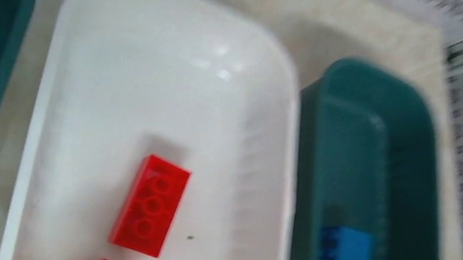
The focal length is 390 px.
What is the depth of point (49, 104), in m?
0.199
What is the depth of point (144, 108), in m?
0.287
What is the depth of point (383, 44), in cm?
47.5
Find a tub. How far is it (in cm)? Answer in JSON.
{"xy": [166, 74], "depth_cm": 30.1}
